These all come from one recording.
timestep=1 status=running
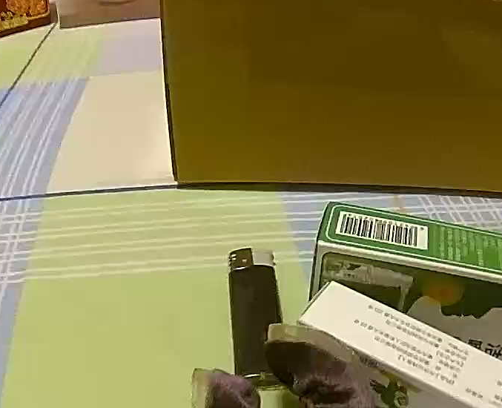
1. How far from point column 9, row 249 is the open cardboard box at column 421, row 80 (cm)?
24.9cm
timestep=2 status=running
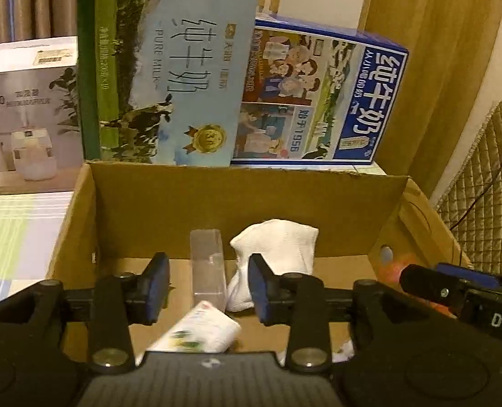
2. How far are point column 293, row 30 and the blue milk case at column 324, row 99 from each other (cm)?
12.4cm
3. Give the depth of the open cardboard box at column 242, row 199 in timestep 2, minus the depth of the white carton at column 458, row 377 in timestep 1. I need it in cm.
14.5cm
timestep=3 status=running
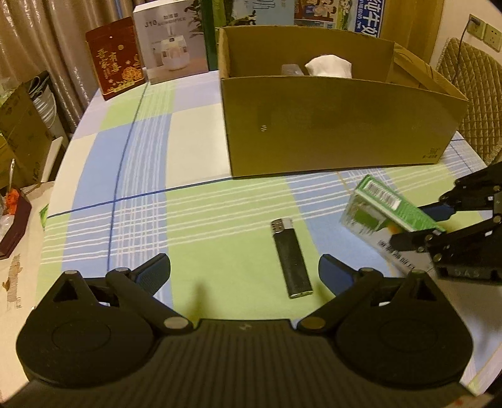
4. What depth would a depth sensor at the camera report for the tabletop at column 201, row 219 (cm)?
25.2cm
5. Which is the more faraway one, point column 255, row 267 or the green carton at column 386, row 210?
point column 255, row 267
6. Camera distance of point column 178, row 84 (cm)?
44.4cm
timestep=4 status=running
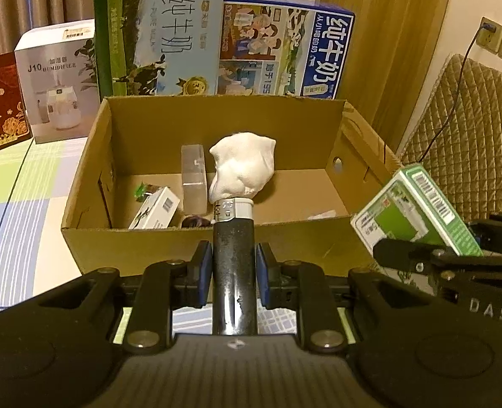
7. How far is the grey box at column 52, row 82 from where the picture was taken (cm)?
39.8cm
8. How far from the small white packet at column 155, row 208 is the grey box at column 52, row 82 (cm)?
28.4cm
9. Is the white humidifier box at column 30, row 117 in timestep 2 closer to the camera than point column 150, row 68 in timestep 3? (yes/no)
yes
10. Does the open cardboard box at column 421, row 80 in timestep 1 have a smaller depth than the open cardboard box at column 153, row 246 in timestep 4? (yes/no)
no
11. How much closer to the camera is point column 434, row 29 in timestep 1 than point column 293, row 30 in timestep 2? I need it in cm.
14.4cm
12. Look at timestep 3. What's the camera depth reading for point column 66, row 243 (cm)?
23.3cm
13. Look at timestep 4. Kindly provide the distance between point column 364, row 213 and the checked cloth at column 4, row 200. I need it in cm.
47.2cm
